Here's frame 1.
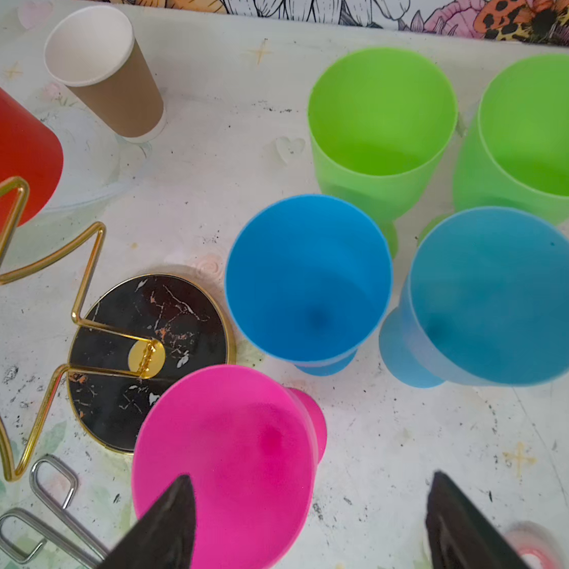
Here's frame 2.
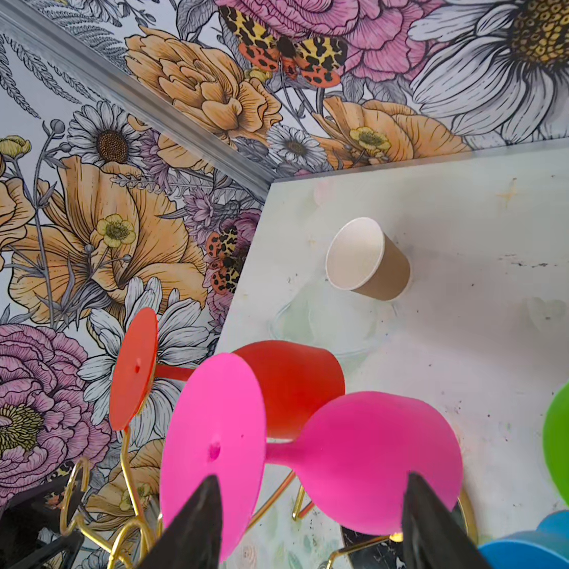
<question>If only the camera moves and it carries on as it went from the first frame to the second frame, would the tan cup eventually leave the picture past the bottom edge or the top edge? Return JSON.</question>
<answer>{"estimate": "the bottom edge"}</answer>
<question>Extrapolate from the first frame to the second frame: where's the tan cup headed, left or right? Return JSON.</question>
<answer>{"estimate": "right"}</answer>
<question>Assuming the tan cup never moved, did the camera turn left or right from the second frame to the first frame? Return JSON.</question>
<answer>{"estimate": "right"}</answer>
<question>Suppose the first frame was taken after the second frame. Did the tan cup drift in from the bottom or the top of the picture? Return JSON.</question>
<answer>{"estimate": "the bottom"}</answer>
